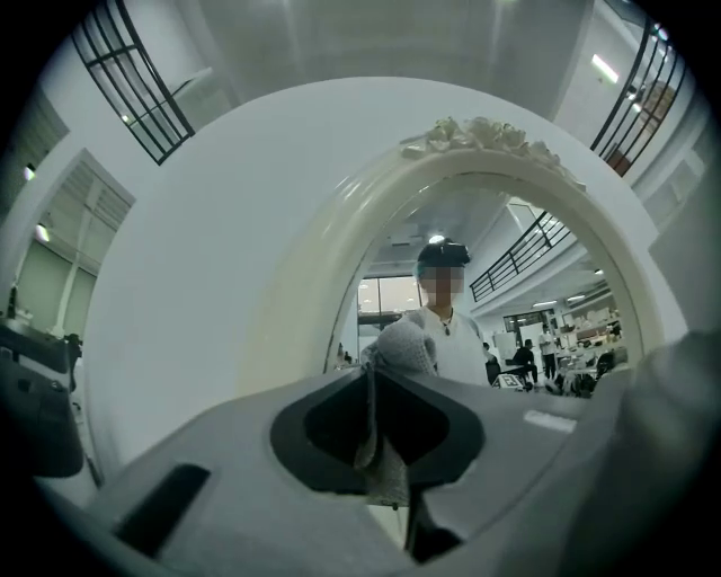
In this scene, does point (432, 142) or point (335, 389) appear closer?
point (335, 389)

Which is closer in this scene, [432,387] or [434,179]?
[432,387]

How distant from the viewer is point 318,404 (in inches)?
2.52

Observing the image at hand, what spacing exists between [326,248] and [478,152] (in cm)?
22.5

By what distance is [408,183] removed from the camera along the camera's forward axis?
0.488 ft

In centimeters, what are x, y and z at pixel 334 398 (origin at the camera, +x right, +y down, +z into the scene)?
(-1.5, 5.5, 7.3)

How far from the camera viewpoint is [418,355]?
10.8cm

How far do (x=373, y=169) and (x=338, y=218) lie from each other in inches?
2.70

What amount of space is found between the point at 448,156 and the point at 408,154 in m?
0.053

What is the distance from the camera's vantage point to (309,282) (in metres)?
0.115

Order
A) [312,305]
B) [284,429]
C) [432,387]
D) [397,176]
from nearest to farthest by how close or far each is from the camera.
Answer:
1. [284,429]
2. [432,387]
3. [312,305]
4. [397,176]

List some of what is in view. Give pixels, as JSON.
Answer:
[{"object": "grey knitted cloth", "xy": [403, 344]}]

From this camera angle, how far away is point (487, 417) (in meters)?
0.042

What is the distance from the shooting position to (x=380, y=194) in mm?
134

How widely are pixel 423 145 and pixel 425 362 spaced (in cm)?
21.3

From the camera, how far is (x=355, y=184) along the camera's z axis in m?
0.141

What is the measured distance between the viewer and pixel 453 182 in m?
0.185

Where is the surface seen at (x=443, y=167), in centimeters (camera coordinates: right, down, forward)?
(9.1, -13.6, 16.3)
